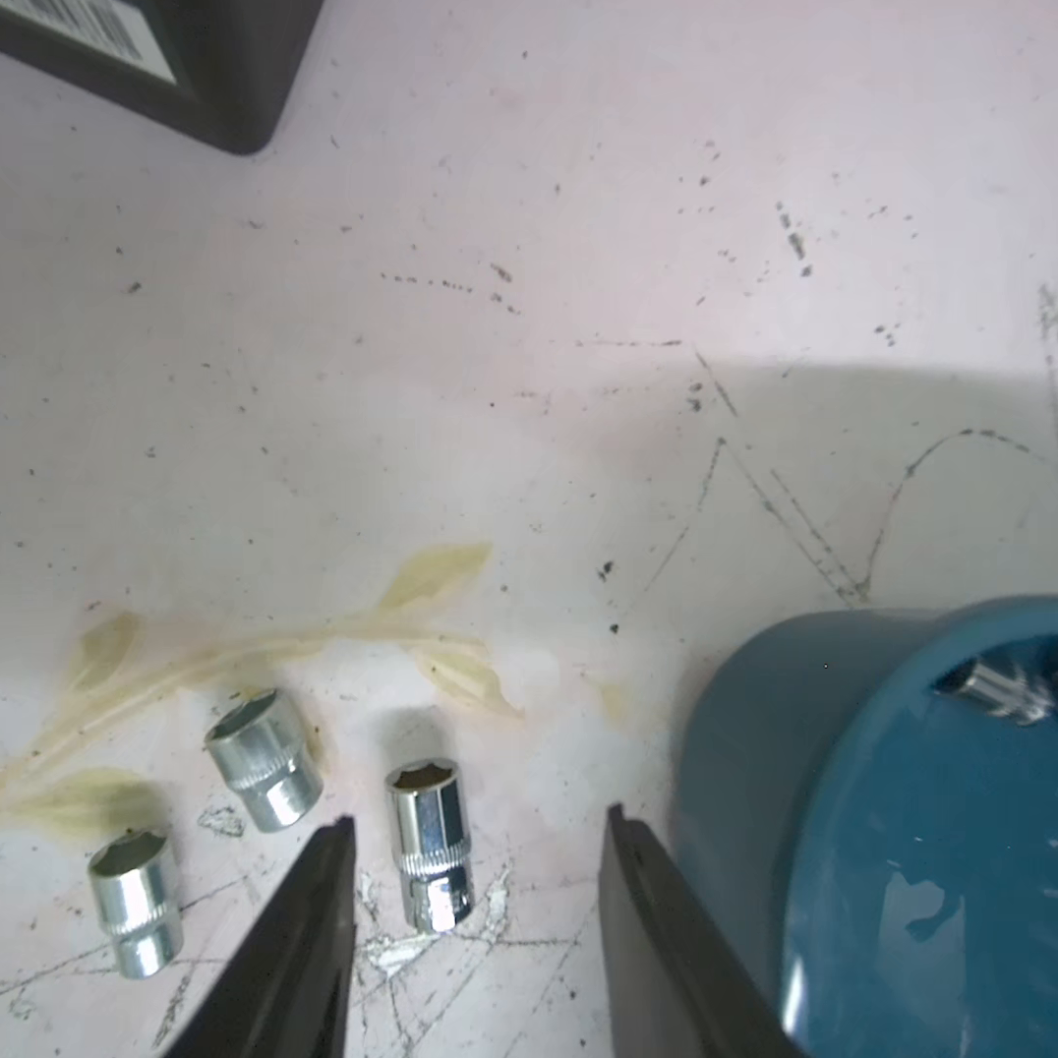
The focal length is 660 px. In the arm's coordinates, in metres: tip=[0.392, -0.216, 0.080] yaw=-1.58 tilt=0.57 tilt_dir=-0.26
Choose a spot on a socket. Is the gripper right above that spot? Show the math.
Socket: pixel (431, 859)
Where the gripper would land: (438, 737)
Error right in the image ≈ -0.003 m
Error up in the image ≈ -0.020 m
Image right, in the arm's axes = (cos(yaw), sin(yaw)) = (cos(-1.58), sin(-1.58)) = (-0.009, -1.000)
Image up, in the arm's axes = (-sin(yaw), cos(yaw)) = (1.000, -0.009)
Move = error right × image right + error up × image up = -0.003 × (-0.009, -1.000) + (-0.020) × (1.000, -0.009) = (-0.020, 0.003) m
Target = tip + move = (0.392, -0.216) + (-0.020, 0.003) = (0.372, -0.213) m
Length of the move = √((-0.020)² + 0.003²) = 0.02022 m
Lined up (within 0.02 m)? 0.02022 ≥ 0.02, so no
